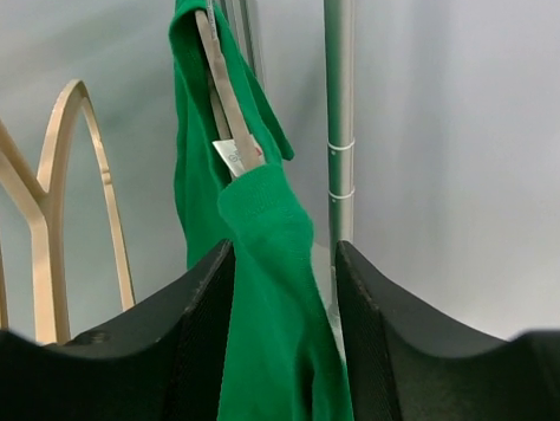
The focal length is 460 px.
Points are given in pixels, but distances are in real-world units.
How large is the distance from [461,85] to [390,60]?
6.6cm

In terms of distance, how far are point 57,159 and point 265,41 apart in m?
0.330

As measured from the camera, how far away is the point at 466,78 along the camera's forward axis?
0.358 meters

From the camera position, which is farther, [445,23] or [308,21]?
[308,21]

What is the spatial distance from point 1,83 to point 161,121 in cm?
15.9

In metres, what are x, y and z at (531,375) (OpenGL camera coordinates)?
(0.021, -0.014, -0.039)

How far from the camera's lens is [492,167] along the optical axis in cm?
39.5

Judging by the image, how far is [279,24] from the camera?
1.494ft

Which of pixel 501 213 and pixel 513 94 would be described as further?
pixel 501 213

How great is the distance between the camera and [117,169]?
462mm

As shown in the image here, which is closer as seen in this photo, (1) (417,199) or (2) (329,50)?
(2) (329,50)

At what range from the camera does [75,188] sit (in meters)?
0.434

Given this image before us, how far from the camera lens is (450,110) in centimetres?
38.6

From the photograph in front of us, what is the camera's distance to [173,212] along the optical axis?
0.548 metres

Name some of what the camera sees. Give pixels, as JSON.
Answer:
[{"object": "hanger", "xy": [223, 96]}]

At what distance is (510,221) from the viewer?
41.9 cm

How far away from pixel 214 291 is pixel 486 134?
337mm

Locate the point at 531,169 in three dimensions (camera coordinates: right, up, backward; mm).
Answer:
(207, 34, -371)
